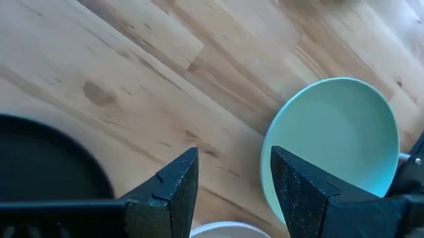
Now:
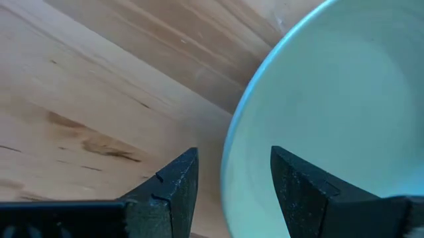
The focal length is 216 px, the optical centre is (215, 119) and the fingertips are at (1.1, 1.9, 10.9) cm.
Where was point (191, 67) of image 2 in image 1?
[245, 113]
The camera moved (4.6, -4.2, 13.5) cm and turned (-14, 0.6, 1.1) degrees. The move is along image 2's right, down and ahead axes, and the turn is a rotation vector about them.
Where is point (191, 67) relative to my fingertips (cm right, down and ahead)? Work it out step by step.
Match in image 1: (245, 113)
Lens distortion: small
Corrected for the turn = (245, 113) rotated by (14, -0.6, -1.1) degrees = (243, 58)
Shift in x = 243 - 191 = 52 px
Pixels from centre = 243 - 215 = 28 px
Depth = (focal length * move right - pixels from centre * move ahead) / shift = (216 * 4.6 - 28 * 13.5) / 52 = (993.6 - 378) / 52 = 615.6 / 52 = 11.8 cm
Right of the camera = (x - centre x) * depth / focal length = (191 - 215) * 11.8 / 216 = -1.3 cm
Down from the camera = (y - centre y) * depth / focal length = (67 - 119) * 11.8 / 216 = -2.8 cm
From the fingertips = (right, down, depth) - fingertips = (-1.3, -2.8, 11.8) - (1.1, 1.9, 10.9) = (-2.4, -4.7, 0.9) cm
Would the fingertips close on that exact spot? no
